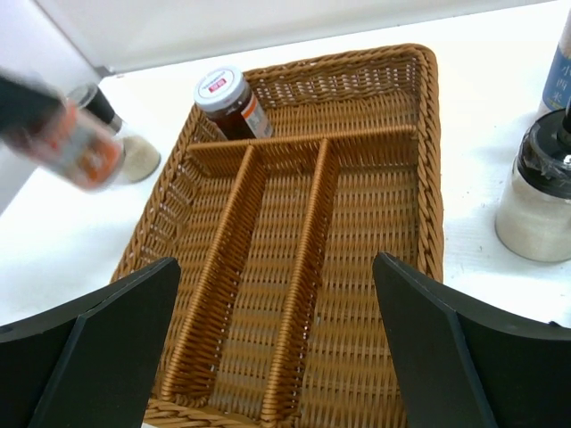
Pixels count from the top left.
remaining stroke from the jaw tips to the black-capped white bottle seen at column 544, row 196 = 6.9 centimetres
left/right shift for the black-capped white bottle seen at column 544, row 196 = right by 16.8 centimetres
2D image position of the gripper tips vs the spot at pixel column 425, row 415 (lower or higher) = higher
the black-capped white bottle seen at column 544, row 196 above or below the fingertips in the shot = above
